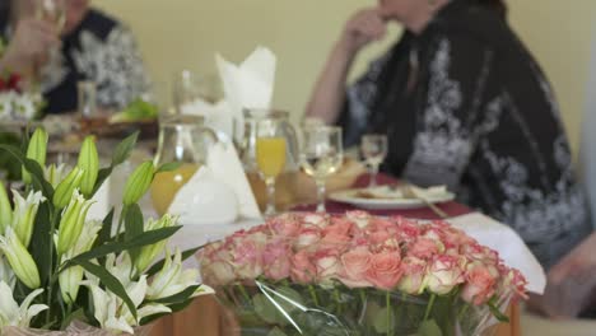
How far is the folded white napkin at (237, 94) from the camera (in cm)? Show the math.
Opposite edges: (266, 46), (213, 128)
Actual size ≈ 17.5 cm
Size in pixels = sqrt((266 - 213)^2 + (128 - 46)^2) = 98 px
Focal length ≈ 1660 px
Distance from the camera = focal length * actual size / size in pixels = 1660 * 17.5 / 98 = 296.4 cm
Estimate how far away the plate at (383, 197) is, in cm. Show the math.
Opposite edges: (328, 197), (455, 197)
Actual size ≈ 22.0 cm
Size in pixels = 455 - 328 = 127 px
Distance from the camera = focal length * actual size / size in pixels = 1660 * 22.0 / 127 = 287.6 cm
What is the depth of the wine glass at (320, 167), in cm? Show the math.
Opposite edges: (321, 125), (321, 212)
Actual size ≈ 14.5 cm
Size in pixels = 212 - 125 = 87 px
Distance from the camera = focal length * actual size / size in pixels = 1660 * 14.5 / 87 = 276.7 cm
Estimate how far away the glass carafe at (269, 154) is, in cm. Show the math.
Opposite edges: (268, 109), (268, 213)
Actual size ≈ 17.2 cm
Size in pixels = 213 - 109 = 104 px
Distance from the camera = focal length * actual size / size in pixels = 1660 * 17.2 / 104 = 274.5 cm
